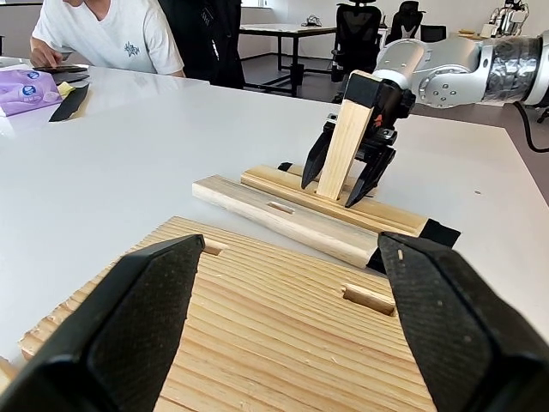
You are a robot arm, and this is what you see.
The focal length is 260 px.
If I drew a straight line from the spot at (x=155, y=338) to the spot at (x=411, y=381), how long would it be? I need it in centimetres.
Just about 13.9cm.

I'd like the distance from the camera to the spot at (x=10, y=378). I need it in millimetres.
Somewhere near 149mm.

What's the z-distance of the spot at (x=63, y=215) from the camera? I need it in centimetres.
Somewhere near 28.7cm.

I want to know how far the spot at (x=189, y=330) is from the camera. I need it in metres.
It's roughly 0.162m from the lens.

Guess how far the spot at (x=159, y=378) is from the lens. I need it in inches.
The spot at (x=159, y=378) sits about 2.7in away.

